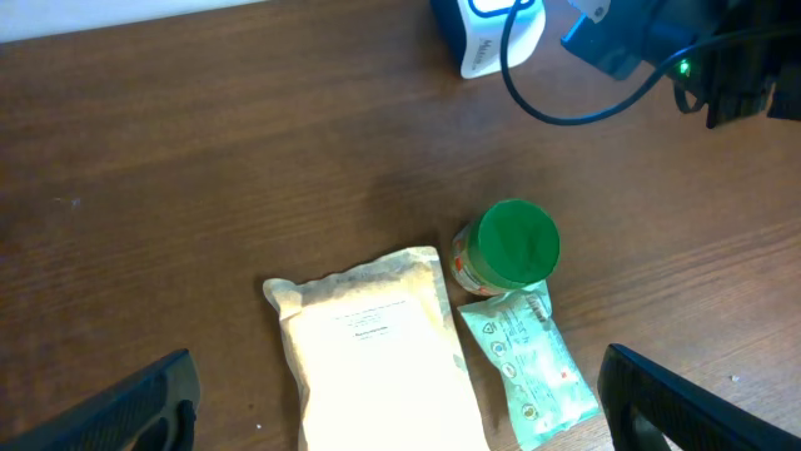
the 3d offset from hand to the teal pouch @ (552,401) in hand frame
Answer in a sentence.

The TCP reaches the teal pouch @ (552,401) after a tool-frame translation of 0.121 m to the right, 0.194 m down and 0.157 m forward.

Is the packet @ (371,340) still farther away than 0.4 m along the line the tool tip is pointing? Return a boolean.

false

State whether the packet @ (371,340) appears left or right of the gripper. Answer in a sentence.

In the photo, the packet @ (371,340) is found to the left of the gripper.

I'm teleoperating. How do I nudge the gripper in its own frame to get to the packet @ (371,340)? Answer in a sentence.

The hand-frame displacement from the fingertips to the packet @ (371,340) is 0.024 m to the left, 0.152 m down and 0.181 m forward.

